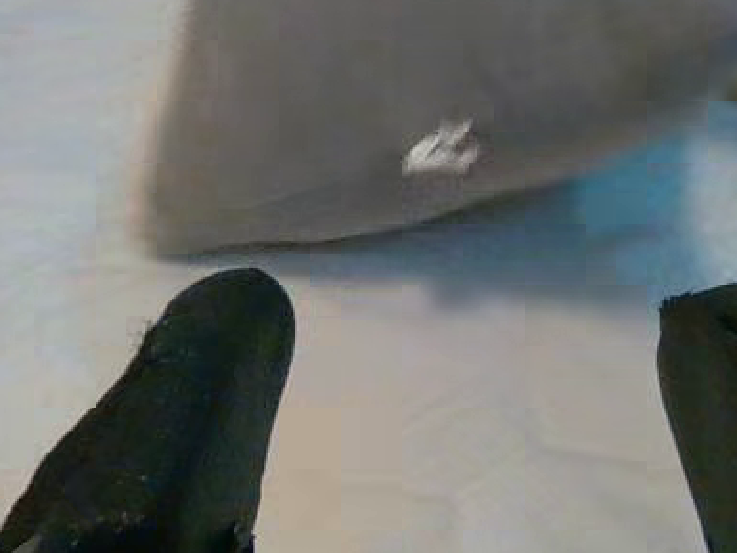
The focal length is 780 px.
Q: How far away from the viewer does the spot at x=175, y=100 sit?
A: 31.4 centimetres.
Q: Depth of the spot at x=429, y=398 from the viewer?
A: 29.4 centimetres.
Q: More than 60 centimetres between the camera and the spot at x=309, y=71?
A: Nope.
Q: What's farther from the viewpoint: the spot at x=422, y=395 or the spot at x=39, y=48?
A: The spot at x=39, y=48.
Q: Checking: how far is the spot at x=6, y=56 from my camera right now?
A: 46.4 centimetres.
Q: For this image, determine the depth of the spot at x=355, y=492.
A: 27.5 centimetres.
